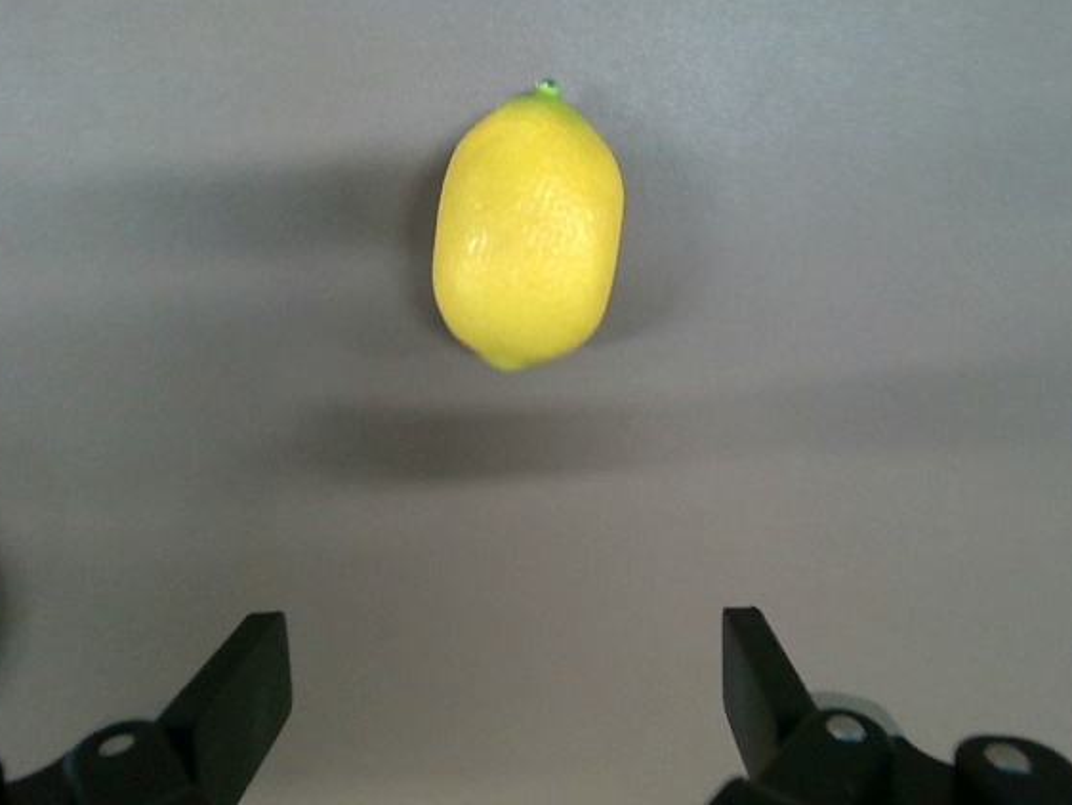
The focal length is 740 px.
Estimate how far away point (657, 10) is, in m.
0.248
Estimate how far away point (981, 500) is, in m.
0.299
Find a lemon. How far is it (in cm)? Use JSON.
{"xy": [529, 233], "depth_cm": 21.2}
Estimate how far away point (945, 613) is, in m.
0.314
